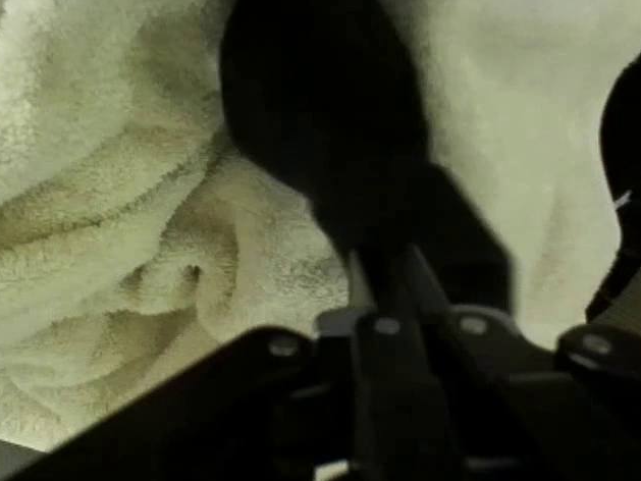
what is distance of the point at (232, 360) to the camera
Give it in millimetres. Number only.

117

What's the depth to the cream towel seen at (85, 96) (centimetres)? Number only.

22.8

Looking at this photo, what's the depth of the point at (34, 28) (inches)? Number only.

8.2

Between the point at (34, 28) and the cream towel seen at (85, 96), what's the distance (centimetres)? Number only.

2.7

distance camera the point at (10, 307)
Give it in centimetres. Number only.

25.9

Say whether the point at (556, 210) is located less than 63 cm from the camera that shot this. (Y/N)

Y.

